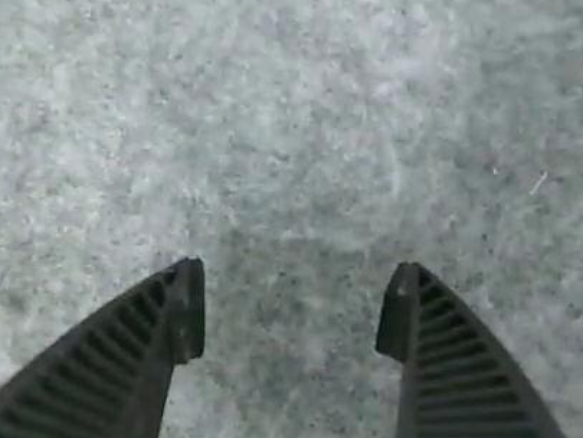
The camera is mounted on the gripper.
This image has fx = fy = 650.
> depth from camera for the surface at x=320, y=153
Along the camera's viewing axis, the surface at x=320, y=153 is 0.140 m out.
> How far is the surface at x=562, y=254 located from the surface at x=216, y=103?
Between the surface at x=562, y=254 and the surface at x=216, y=103, the distance is 0.080 m.
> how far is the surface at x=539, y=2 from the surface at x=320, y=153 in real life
Straight-line distance, the surface at x=320, y=153 to the surface at x=539, y=2: 0.058 m.
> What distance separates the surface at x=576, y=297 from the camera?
The depth of the surface at x=576, y=297 is 0.141 m.
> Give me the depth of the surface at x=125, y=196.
The estimated depth of the surface at x=125, y=196 from the camera is 0.139 m.
